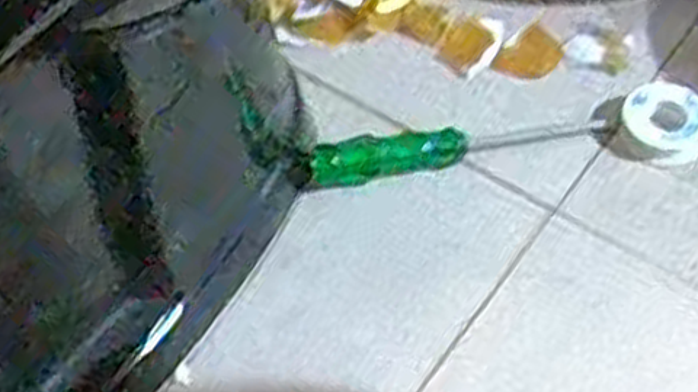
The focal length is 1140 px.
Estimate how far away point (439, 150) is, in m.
0.666
